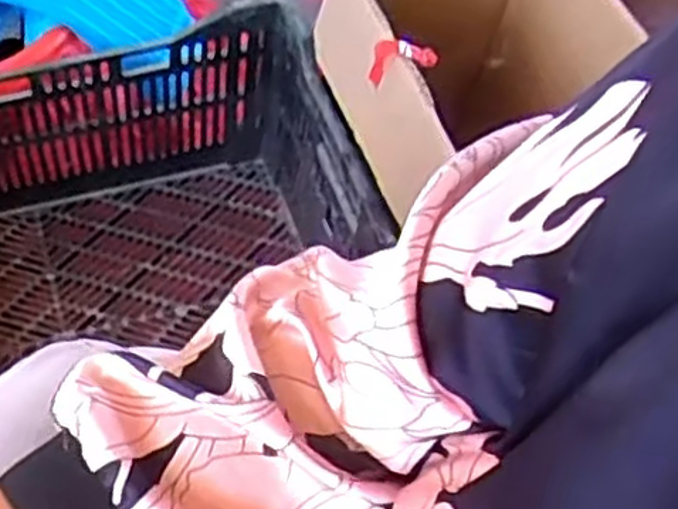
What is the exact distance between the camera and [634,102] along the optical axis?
0.25 metres

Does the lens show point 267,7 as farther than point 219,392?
Yes

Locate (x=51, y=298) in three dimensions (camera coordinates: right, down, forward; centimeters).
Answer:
(-31.8, 4.7, 96.2)

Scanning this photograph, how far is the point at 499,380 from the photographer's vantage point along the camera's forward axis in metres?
0.29

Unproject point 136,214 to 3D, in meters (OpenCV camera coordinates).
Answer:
(-0.238, -0.047, 1.046)

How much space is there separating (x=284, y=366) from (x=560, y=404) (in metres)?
0.12

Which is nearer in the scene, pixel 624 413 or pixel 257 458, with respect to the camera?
pixel 624 413

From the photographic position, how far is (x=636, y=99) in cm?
25.0

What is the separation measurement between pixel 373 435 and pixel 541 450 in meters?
0.07

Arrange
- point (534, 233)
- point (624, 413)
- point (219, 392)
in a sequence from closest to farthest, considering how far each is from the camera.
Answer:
point (624, 413) < point (534, 233) < point (219, 392)

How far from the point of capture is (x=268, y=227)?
41.60 inches

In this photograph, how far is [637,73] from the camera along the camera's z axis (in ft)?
0.83

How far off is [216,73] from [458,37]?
253mm

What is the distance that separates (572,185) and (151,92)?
0.78 m

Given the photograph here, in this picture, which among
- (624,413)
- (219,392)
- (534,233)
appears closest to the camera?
(624,413)

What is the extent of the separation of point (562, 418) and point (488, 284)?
4.8cm

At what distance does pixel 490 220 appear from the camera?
0.940ft

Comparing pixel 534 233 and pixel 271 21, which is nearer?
pixel 534 233

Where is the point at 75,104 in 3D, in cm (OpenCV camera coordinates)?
(-27.8, -15.9, 93.8)

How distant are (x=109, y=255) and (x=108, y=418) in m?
0.71

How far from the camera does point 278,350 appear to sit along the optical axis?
34.8cm

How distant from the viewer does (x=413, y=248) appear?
31.3 centimetres

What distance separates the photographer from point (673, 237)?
0.721 feet
